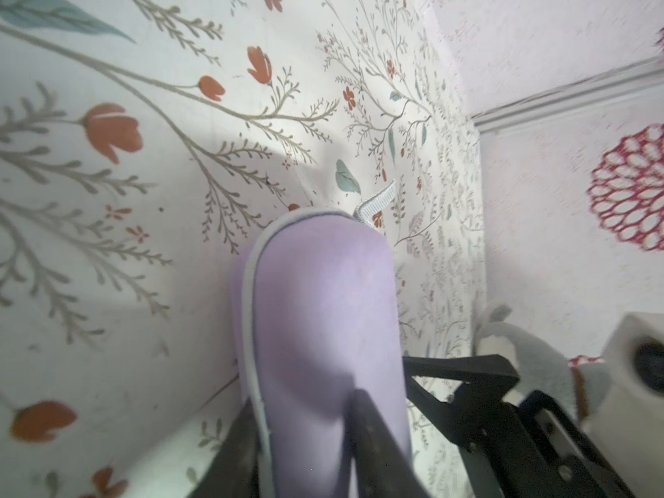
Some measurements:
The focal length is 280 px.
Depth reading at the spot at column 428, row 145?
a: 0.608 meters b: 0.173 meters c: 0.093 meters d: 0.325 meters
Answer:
d
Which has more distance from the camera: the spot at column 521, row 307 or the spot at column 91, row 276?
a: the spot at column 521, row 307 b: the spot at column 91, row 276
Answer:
a
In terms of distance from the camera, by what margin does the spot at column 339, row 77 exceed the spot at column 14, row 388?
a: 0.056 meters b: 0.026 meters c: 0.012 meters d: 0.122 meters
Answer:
d
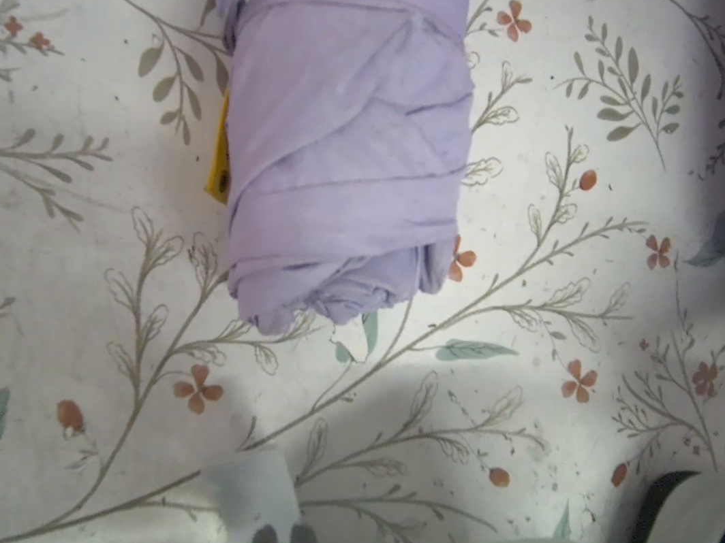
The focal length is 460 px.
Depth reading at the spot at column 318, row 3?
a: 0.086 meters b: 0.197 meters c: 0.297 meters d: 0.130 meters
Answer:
a
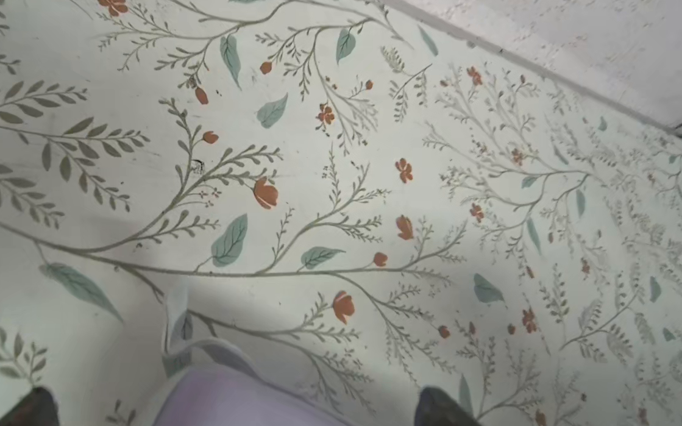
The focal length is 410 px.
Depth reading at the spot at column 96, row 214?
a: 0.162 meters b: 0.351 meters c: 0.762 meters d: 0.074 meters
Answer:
a
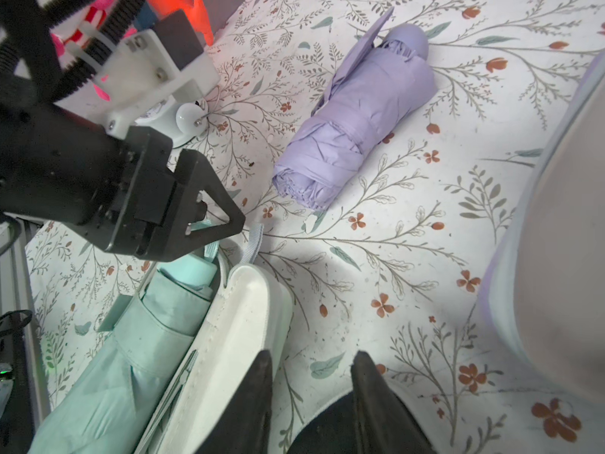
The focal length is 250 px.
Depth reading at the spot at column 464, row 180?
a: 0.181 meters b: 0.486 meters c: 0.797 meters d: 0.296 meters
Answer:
a
